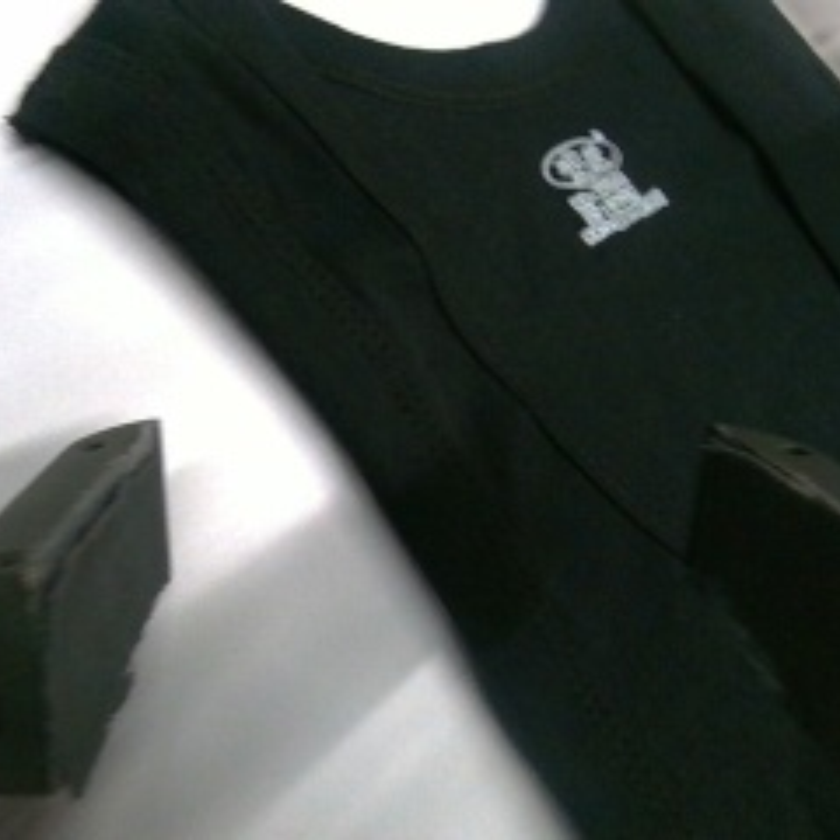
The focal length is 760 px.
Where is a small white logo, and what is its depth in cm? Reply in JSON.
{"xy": [603, 183], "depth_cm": 16.7}
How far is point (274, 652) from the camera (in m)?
0.109
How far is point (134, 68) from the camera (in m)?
0.130
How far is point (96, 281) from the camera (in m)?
0.118
